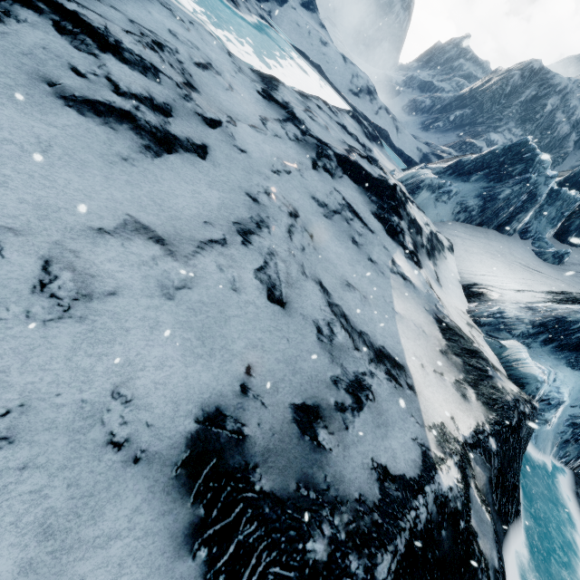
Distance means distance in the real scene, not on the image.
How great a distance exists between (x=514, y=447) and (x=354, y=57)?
87.7 m

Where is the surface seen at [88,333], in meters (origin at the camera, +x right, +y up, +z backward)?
(-2.17, -0.46, -3.12)

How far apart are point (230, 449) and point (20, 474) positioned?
1.80m

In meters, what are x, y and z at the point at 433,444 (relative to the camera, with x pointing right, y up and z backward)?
(2.46, -2.65, -4.97)

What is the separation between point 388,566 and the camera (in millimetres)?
3107

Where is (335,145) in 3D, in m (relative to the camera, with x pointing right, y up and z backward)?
(1.99, 6.28, -12.59)

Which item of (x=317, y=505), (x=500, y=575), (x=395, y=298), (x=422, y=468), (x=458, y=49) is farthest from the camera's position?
(x=458, y=49)

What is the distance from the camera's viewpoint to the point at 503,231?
20.4 m

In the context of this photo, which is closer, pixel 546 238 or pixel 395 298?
pixel 395 298

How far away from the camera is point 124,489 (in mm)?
2689

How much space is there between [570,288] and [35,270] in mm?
23204

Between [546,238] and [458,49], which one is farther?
[458,49]

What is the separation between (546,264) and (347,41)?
81265 millimetres

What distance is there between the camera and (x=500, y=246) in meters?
19.3

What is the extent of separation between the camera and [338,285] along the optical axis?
7.11 m

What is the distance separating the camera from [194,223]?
5215 mm

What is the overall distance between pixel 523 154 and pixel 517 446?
2246cm

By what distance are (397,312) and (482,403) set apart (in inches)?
117

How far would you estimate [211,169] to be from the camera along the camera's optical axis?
260 inches

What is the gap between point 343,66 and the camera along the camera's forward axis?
120ft

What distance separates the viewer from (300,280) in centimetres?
590

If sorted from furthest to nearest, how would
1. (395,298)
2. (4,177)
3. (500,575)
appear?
(395,298) > (500,575) > (4,177)

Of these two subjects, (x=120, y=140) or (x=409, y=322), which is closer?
(x=120, y=140)
